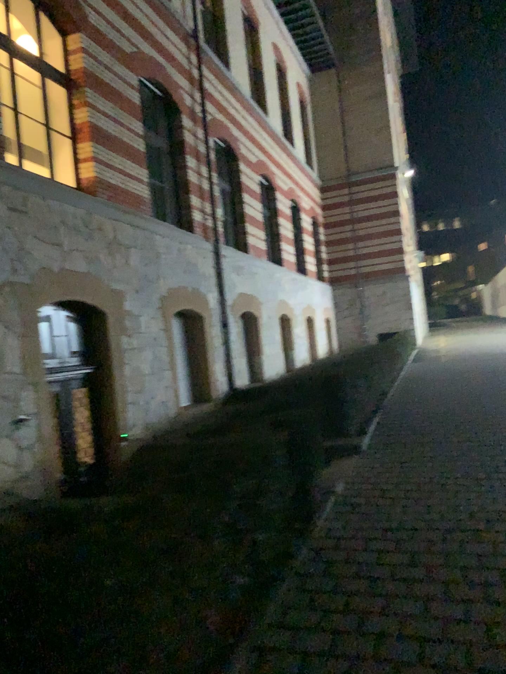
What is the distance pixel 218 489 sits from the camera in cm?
295

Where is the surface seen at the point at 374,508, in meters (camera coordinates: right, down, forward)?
(0.97, 1.42, 4.46)

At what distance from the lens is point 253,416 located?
4633 millimetres

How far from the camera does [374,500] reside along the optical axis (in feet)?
15.3

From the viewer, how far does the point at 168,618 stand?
2.33 meters

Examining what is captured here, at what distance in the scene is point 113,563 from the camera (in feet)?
6.91

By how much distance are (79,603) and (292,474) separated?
2.93 m

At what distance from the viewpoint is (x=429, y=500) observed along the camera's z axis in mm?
4492

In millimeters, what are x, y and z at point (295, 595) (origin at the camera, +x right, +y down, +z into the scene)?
(240, 1471, 3111)

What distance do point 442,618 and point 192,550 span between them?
128 centimetres

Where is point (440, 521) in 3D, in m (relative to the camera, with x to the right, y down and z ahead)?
(1.35, 1.37, 4.02)

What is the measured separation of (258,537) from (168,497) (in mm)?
822

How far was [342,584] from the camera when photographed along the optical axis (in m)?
3.19

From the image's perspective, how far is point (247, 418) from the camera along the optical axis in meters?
4.47

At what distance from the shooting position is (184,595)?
2533 mm
